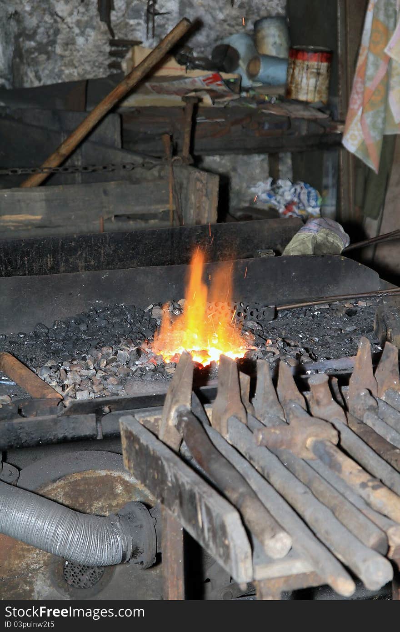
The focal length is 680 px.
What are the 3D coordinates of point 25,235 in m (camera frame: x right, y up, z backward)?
(-1.23, 0.57, -4.80)

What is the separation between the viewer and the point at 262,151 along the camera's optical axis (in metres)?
6.98

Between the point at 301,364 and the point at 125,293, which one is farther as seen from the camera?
the point at 125,293

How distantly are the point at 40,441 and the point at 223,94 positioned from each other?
17.3 ft

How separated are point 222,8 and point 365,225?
8.99ft

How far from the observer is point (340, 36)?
6.37 meters

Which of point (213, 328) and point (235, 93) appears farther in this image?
point (235, 93)

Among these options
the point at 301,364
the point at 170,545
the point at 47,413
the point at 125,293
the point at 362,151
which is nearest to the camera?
the point at 170,545

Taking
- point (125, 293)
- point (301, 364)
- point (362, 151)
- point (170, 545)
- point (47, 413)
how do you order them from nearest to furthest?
point (170, 545) < point (47, 413) < point (301, 364) < point (125, 293) < point (362, 151)

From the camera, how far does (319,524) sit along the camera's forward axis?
1424mm

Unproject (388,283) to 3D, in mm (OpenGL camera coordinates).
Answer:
(1099, 187, -3973)

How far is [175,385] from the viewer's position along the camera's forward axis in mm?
1939

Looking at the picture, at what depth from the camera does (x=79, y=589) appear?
2854 millimetres

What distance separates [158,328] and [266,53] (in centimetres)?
469

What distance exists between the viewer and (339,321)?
364 cm

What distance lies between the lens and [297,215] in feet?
22.8

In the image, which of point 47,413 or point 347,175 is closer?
point 47,413

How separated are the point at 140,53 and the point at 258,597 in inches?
256

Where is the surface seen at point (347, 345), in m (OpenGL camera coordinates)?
(0.73, -0.15, -3.39)

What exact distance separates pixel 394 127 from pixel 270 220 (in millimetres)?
2260

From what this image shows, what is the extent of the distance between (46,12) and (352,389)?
613 centimetres

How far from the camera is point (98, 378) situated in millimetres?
2947

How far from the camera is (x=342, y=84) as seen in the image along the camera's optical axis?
21.3 feet
